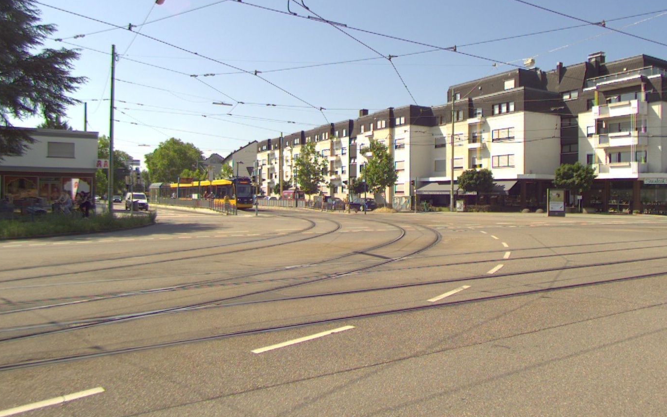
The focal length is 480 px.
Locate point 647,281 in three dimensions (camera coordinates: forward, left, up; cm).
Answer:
(874, -560, -125)

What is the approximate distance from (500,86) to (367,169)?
1904 cm

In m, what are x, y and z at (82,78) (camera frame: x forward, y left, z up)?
(29.65, 15.77, 7.82)

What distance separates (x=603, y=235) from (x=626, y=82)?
117 feet

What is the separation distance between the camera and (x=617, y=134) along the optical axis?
45597 millimetres

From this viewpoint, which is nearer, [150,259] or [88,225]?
[150,259]

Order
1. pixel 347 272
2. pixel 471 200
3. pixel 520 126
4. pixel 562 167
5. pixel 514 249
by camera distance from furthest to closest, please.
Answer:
pixel 471 200, pixel 520 126, pixel 562 167, pixel 514 249, pixel 347 272

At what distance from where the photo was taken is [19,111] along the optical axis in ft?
102

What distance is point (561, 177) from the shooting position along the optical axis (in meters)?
46.0

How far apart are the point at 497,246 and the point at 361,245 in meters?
4.17

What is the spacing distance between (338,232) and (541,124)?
1593 inches

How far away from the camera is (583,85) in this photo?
50.3m

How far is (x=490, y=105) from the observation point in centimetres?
5318

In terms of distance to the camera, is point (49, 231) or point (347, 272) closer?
point (347, 272)

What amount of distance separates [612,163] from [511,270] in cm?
4308

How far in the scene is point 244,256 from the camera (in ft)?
38.3

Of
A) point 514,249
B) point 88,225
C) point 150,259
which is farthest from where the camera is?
point 88,225

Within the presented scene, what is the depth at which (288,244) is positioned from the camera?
47.4 feet

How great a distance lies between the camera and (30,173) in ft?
142

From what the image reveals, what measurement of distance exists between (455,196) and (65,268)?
42812 millimetres

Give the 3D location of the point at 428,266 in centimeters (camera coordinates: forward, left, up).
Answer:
(1033, -202, -118)

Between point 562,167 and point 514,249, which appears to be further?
point 562,167

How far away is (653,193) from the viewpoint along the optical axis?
4612 cm
